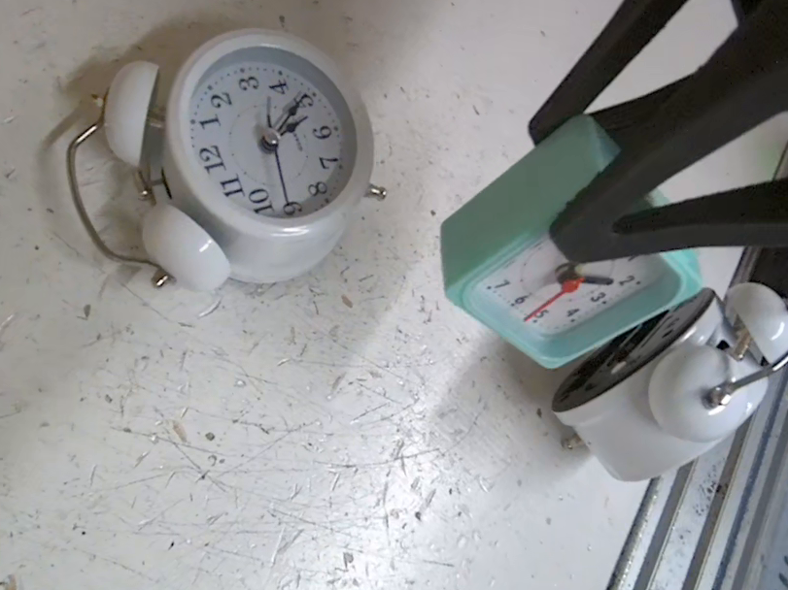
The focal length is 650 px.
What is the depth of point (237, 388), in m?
0.27
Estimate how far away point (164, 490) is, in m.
0.25
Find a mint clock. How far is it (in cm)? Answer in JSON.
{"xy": [557, 305], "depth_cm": 20.6}
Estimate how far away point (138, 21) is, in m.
0.28
